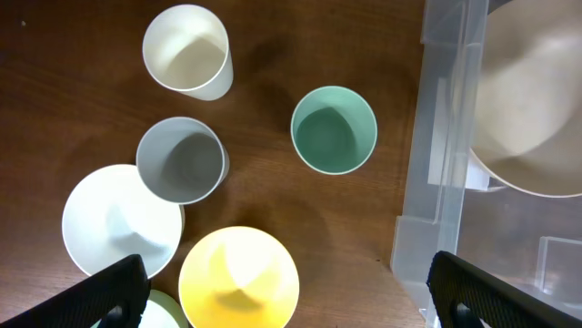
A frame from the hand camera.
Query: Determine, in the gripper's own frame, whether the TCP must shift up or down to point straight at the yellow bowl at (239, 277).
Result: Go down.
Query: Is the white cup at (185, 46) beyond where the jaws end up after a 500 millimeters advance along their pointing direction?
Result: nope
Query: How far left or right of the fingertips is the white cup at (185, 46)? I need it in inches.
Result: 4.5 inches to the left, approximately.
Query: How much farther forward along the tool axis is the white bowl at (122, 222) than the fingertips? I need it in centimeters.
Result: About 20.0 centimeters along the axis.
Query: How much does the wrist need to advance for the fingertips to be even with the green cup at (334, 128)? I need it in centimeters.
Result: 25.0 centimeters more.
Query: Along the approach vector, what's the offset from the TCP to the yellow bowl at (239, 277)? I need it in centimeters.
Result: 17.5 centimeters ahead.
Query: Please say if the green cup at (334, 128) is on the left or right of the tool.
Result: Right, judging by the image.
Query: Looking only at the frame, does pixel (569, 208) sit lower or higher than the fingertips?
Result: In the frame, pixel (569, 208) appears higher than the fingertips.
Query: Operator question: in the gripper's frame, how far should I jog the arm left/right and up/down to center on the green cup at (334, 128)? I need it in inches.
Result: It's 1.9 inches to the right and 1.5 inches down.
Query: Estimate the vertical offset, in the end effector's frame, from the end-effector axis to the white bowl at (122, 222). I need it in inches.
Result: Shift 5.3 inches down.
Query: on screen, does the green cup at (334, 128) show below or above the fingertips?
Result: The green cup at (334, 128) appears above the fingertips in the image.
